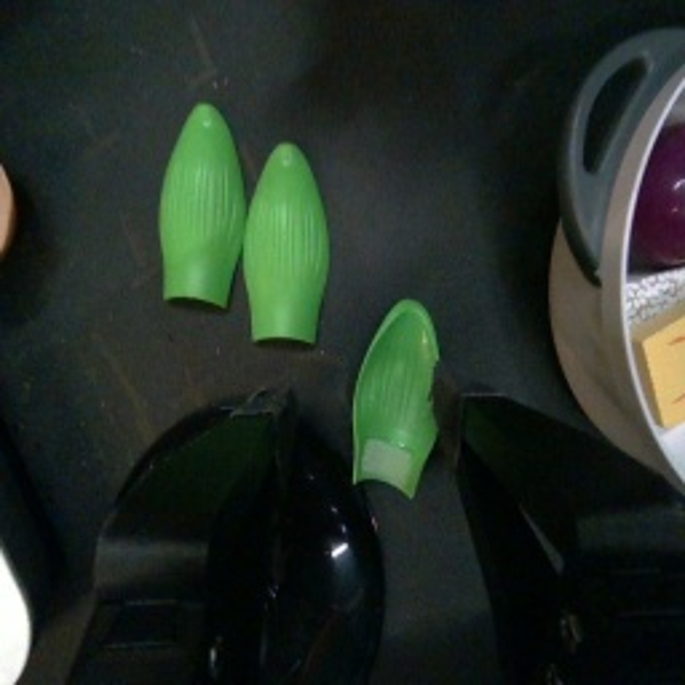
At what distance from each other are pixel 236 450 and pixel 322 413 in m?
0.075

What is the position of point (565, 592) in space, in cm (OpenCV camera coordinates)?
(4.0, 3.4, 7.5)

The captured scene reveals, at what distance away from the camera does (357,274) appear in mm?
168

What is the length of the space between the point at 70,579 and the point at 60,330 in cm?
7.5

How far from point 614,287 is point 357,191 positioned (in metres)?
0.093

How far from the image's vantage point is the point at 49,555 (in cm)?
16.3

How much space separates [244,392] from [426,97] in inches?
4.49

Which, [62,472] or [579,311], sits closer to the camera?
[579,311]

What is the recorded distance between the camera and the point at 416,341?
0.157 meters

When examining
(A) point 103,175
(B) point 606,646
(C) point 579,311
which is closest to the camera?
(B) point 606,646

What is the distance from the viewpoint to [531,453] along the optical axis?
0.087m

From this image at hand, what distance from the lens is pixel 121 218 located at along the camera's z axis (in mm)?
165

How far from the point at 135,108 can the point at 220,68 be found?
0.118 feet

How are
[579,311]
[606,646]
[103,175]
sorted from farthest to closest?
[103,175] > [579,311] > [606,646]

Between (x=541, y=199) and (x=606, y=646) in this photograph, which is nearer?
(x=606, y=646)

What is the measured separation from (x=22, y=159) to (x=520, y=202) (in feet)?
0.651

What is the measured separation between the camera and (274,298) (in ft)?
0.520

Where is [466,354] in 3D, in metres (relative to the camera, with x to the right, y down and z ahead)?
(0.049, 0.004, 0.169)

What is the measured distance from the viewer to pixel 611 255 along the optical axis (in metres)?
0.117

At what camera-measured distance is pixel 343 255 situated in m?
0.167

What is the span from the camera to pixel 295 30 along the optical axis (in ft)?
0.543

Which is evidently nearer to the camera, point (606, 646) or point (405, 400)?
point (606, 646)

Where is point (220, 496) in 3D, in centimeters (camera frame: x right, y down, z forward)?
(-2.3, 2.2, 7.9)
